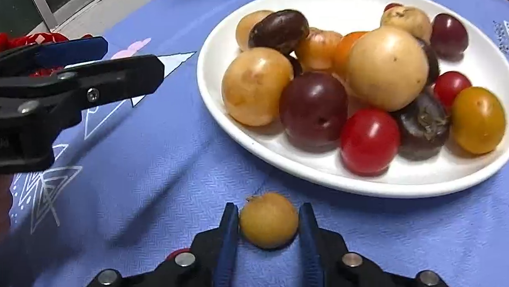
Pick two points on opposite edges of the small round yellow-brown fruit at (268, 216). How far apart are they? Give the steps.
Real size ≈ 2.8 cm
Endpoints: (267, 192), (270, 250)
Size in the image = √((270 − 267)² + (250 − 192)²) = 58 px
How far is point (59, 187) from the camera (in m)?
0.18
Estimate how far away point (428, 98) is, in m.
0.13
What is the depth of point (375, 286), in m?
0.07
